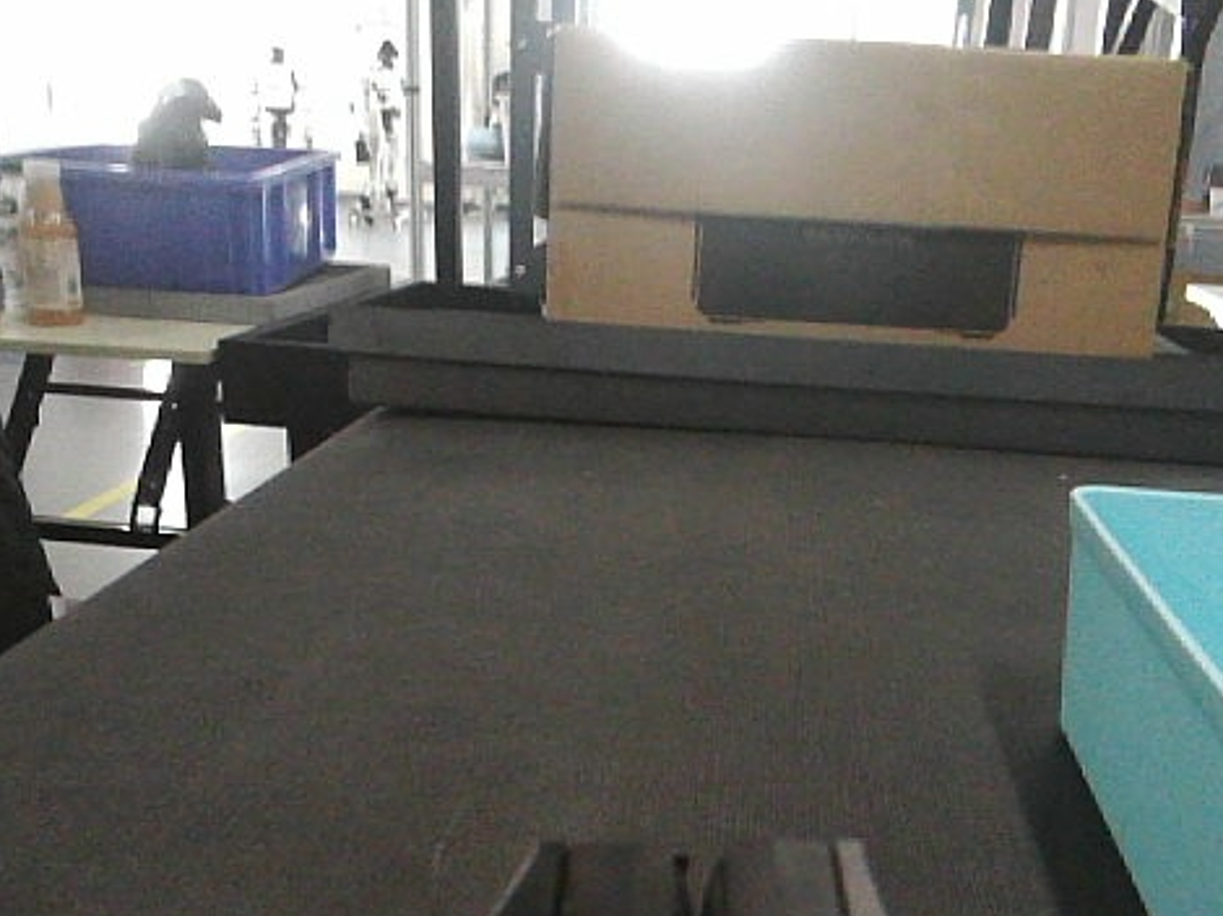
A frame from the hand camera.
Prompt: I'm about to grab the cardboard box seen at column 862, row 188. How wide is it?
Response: approx. 21.2cm

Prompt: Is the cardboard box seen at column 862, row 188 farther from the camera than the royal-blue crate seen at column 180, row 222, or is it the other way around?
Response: the royal-blue crate

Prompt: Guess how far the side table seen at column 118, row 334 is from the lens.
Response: approx. 133.9cm

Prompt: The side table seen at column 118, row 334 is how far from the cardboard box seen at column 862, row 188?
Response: approx. 81.6cm

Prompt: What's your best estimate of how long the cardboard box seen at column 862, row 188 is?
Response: approx. 45.6cm

